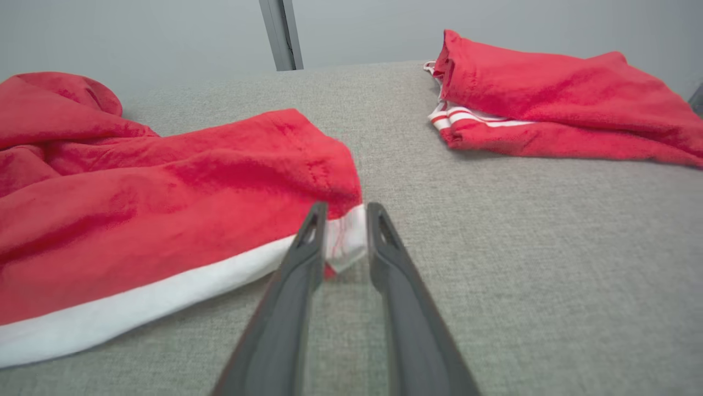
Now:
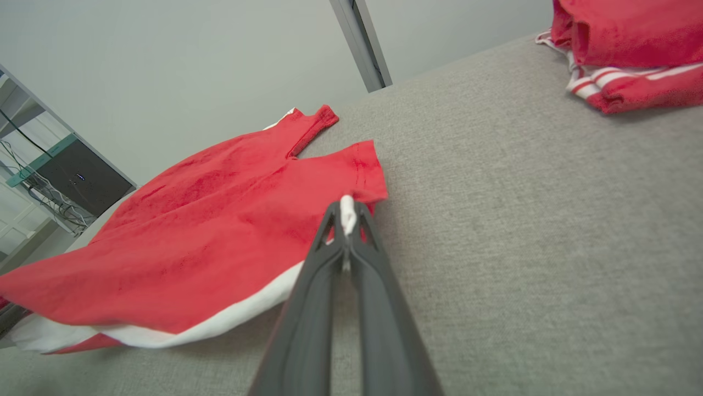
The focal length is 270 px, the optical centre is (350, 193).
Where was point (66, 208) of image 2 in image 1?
out of view
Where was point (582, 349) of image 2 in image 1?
[366, 369]
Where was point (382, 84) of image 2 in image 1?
[293, 66]
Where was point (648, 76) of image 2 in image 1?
[488, 122]
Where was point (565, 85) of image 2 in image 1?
[428, 114]
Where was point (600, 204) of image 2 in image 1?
[419, 230]
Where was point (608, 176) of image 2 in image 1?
[434, 204]
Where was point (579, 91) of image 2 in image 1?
[436, 122]
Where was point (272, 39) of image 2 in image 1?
out of view
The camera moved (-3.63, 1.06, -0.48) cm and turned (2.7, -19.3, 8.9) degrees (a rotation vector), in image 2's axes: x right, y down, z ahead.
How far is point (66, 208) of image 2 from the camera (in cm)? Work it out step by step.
In image 1: out of view, so can't triangulate
Estimated depth: about 149.6 cm
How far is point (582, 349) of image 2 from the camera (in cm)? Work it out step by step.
In image 1: (366, 369)
Lens distortion: too large to triangulate
Estimated depth: about 9.5 cm
